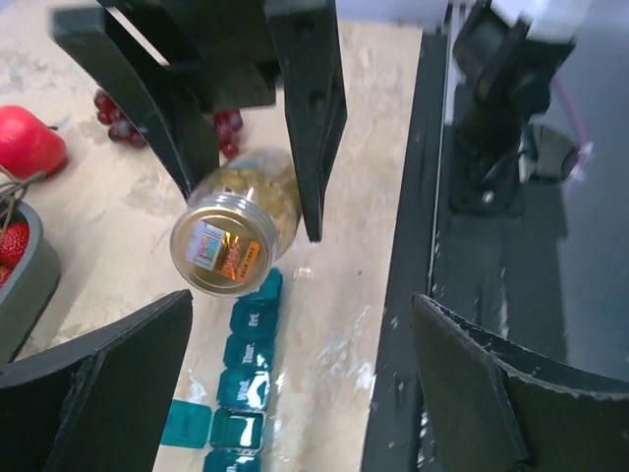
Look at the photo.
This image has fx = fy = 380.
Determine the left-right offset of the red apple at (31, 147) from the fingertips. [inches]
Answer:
Left: 11.5 in
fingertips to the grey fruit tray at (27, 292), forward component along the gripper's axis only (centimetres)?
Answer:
10.1 cm
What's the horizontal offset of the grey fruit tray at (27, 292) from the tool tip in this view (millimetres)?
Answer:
Left: 240 mm
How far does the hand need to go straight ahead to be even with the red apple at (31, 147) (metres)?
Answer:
0.257 m
